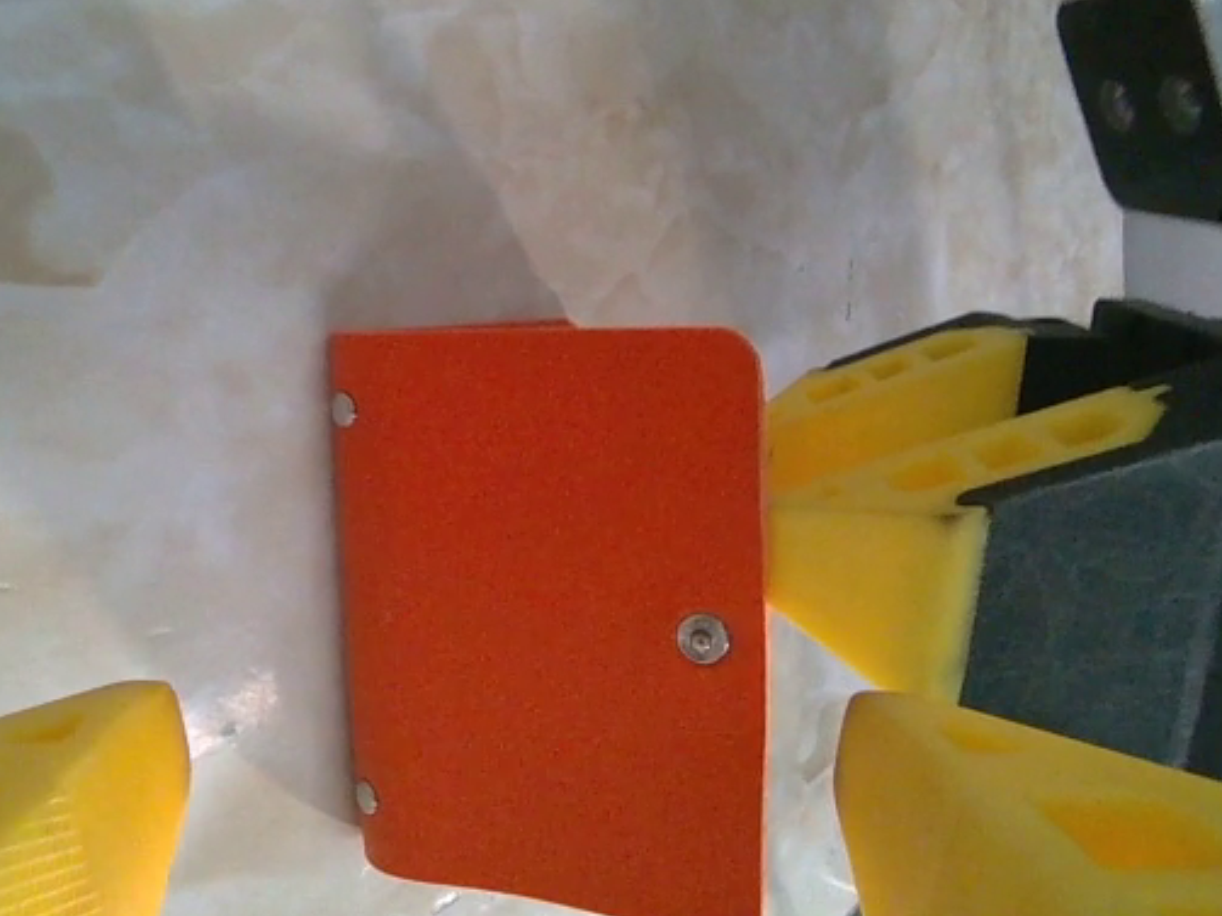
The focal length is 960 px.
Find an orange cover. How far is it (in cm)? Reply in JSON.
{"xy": [550, 487], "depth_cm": 15.6}
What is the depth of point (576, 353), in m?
0.15
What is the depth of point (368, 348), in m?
0.17
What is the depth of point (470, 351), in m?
0.16
